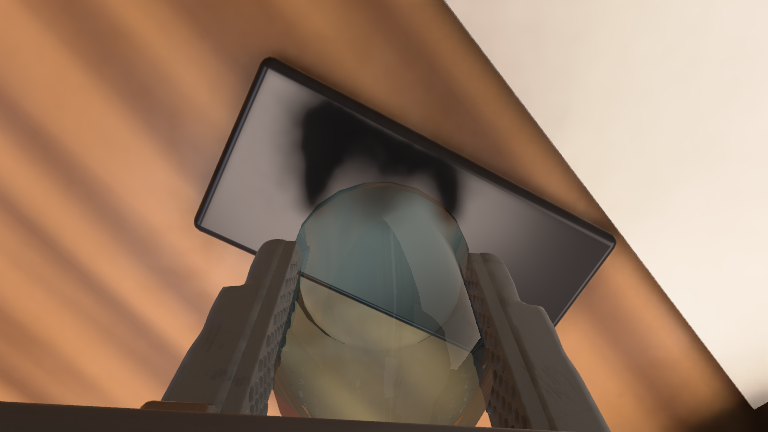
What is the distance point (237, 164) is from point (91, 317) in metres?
0.10

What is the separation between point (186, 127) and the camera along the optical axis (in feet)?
0.62

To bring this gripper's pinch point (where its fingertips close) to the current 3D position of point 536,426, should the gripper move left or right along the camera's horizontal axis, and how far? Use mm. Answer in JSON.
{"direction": "right", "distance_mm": 28}

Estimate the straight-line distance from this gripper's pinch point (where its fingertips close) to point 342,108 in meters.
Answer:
0.06

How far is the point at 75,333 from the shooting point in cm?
22.1

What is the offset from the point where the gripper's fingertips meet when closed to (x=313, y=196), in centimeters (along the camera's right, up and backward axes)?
(-2.4, 2.5, -2.9)

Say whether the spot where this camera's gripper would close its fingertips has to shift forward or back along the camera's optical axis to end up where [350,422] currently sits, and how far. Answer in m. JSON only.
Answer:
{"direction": "back", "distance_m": 0.089}

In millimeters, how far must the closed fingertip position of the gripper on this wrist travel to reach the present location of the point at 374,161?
44

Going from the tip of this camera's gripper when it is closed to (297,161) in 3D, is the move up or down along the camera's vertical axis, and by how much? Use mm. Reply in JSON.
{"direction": "up", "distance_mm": 37}

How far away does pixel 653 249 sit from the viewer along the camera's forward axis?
0.20 m

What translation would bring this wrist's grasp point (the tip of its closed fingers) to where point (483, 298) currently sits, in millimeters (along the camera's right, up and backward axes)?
(26, -3, 26)

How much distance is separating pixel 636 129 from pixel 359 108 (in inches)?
3.75

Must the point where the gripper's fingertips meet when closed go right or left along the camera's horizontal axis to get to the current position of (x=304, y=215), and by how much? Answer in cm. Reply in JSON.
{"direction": "left", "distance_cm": 2.8}

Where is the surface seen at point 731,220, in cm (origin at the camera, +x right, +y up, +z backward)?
(12.7, -0.2, -19.7)

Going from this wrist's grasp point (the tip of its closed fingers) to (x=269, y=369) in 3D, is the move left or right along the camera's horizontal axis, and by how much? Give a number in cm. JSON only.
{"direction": "left", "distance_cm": 2.4}

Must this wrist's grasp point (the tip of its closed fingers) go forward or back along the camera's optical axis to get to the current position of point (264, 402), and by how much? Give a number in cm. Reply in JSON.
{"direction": "back", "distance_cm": 4.6}

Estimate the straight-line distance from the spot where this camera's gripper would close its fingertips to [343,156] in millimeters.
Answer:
47

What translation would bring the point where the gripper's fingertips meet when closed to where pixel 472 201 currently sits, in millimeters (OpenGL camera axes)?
(33, 23, -30)

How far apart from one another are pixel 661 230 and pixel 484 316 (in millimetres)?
103

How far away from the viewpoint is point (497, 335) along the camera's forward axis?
12.1 centimetres
